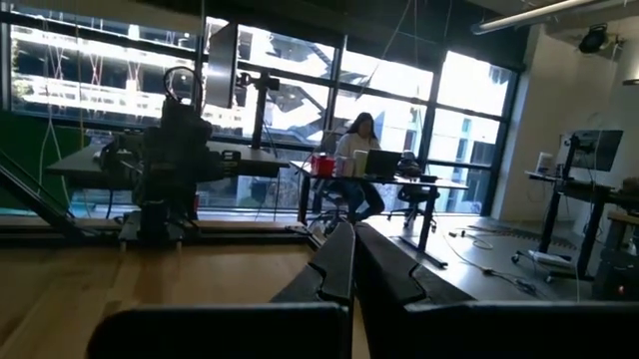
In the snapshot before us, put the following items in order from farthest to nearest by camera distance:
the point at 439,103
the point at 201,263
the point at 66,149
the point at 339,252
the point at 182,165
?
the point at 439,103, the point at 66,149, the point at 201,263, the point at 182,165, the point at 339,252

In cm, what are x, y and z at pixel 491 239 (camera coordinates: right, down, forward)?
(219.9, 77.4, 427.9)

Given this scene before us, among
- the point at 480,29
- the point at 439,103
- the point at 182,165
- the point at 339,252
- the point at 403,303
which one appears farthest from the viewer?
the point at 439,103

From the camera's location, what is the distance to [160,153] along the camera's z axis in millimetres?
612

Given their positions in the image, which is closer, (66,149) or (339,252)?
(339,252)

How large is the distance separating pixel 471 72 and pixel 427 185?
246.2 cm

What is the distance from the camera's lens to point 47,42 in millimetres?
2890

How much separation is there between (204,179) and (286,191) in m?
3.135

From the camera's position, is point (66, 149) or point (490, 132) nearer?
point (66, 149)

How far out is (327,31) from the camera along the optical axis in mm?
3641

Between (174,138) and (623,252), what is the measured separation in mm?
3101

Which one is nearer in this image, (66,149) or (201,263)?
(201,263)

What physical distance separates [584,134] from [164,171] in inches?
147.56

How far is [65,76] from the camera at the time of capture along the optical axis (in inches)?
118.03

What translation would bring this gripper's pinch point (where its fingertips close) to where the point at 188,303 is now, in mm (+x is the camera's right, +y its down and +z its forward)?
(-230, 177, 408)

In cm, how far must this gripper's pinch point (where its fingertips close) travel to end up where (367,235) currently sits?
1.6

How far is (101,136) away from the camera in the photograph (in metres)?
3.172

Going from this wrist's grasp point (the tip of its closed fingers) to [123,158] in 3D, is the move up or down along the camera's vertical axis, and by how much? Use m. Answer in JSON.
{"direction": "up", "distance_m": 0.077}

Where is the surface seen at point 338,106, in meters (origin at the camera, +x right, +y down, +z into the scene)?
(0.170, -0.945, 4.086)

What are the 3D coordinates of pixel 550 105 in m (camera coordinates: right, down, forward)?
(3.326, -1.128, 4.758)

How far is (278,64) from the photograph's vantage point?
3656 mm

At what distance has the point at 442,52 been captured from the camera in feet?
13.670

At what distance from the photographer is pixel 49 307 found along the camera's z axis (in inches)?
18.03

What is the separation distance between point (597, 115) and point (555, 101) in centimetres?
58.8

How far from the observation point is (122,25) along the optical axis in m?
3.015

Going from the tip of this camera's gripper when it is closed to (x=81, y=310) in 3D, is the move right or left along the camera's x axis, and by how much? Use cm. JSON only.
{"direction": "left", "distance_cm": 36.0}

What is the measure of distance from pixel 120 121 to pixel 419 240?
3.407m
